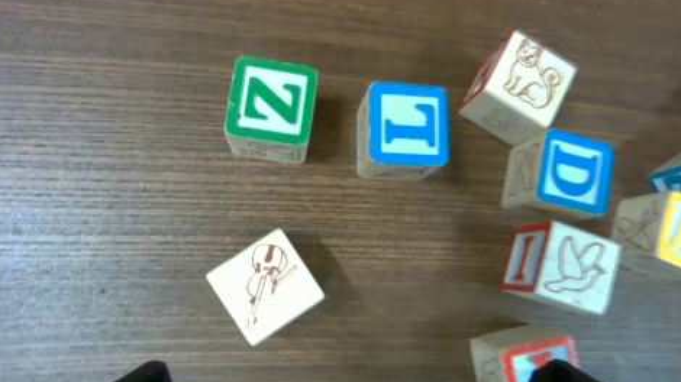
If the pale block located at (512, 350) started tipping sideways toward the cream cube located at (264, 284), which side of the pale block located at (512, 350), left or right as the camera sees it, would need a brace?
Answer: Left.
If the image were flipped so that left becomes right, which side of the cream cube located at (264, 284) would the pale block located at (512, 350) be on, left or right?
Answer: Left.
